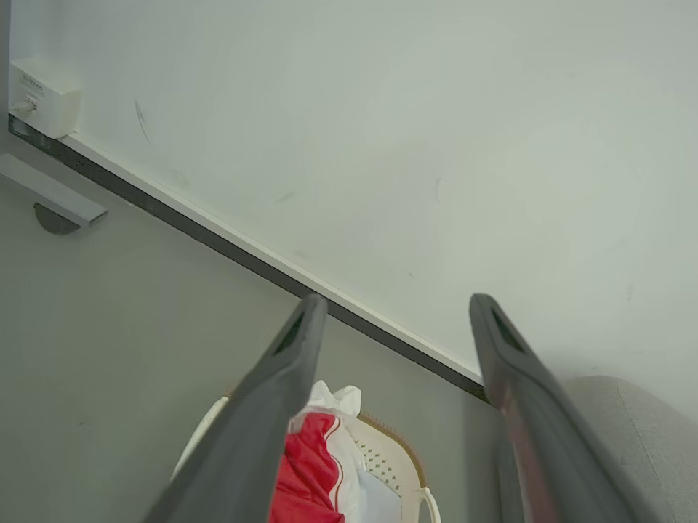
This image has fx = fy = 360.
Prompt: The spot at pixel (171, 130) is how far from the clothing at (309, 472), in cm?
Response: The distance is about 58.0 cm.

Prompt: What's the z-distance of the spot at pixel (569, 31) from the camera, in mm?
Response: Estimated at 439 mm.

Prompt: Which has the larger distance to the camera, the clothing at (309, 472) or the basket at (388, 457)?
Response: The basket, it's more distant.

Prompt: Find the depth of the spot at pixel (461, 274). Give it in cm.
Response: The depth is 67.4 cm.

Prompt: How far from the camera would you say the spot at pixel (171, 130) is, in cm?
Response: I'd say 63.7 cm.

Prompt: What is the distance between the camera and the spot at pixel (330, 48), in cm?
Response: It's 51.7 cm away.

